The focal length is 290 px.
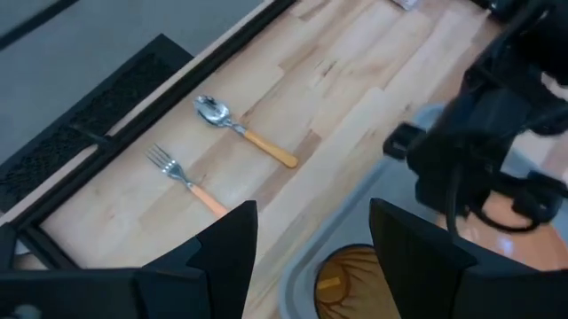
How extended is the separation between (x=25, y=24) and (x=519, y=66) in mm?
2110

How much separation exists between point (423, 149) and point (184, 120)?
0.372 metres

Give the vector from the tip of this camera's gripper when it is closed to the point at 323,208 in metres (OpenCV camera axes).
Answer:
(0.047, 0.053, 0.337)

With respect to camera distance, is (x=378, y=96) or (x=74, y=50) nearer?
(x=378, y=96)

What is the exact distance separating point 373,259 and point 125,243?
358mm

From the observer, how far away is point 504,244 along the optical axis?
1.468 ft

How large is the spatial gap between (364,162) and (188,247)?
436 mm

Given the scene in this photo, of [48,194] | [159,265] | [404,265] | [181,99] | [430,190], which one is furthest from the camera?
[181,99]

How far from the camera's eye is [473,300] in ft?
0.183

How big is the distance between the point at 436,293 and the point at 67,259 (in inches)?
18.57

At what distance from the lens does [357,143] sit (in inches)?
19.17

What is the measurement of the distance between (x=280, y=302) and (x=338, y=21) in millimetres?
518

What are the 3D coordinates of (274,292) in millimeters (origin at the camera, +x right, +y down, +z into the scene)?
(-17, 183, 403)

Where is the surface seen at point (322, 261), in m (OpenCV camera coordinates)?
(0.052, 0.145, 0.418)

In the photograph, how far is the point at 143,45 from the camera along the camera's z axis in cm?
151.9

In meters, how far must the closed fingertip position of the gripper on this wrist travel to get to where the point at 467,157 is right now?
0.173

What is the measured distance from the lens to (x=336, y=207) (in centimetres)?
44.8

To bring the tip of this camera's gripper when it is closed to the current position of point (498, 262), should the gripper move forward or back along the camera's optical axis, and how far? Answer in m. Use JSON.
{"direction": "back", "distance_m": 0.049}

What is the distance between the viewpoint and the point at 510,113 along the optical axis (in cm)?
20.4

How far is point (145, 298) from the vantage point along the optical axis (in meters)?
0.037

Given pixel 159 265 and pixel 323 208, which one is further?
pixel 323 208

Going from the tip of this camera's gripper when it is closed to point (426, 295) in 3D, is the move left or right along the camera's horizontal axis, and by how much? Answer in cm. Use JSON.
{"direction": "right", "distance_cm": 2.5}

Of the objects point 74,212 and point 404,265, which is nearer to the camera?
point 404,265

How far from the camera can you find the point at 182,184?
17.34 inches

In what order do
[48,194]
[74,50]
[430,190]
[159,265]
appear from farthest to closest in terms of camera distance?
[74,50] → [48,194] → [430,190] → [159,265]

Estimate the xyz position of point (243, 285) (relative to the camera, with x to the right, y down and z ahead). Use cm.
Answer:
(-1.3, 3.6, 8.5)

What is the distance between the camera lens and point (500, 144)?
201 millimetres
